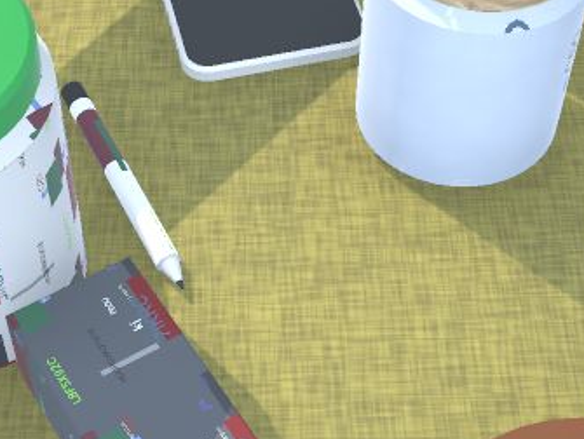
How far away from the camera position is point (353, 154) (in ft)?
1.758

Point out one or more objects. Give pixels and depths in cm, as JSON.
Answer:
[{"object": "jar", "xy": [473, 16], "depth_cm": 45.8}, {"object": "pen", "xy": [122, 182], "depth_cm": 51.4}]

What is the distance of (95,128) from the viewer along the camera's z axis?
530 millimetres

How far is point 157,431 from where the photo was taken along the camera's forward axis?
41.7cm

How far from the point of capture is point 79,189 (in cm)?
52.3

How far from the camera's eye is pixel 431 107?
49.0cm

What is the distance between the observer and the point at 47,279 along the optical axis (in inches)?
17.78

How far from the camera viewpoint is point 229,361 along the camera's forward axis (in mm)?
476
